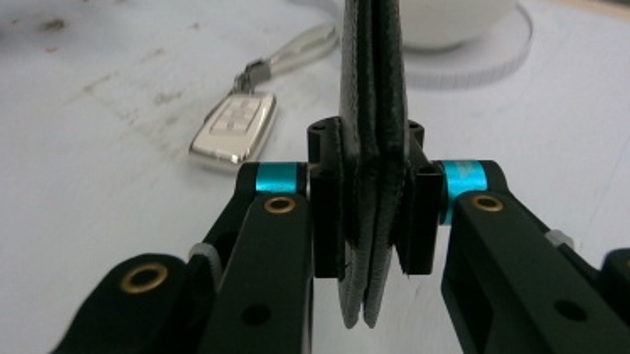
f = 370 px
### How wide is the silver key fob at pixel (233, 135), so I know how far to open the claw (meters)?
0.041

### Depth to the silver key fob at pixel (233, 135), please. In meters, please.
0.229

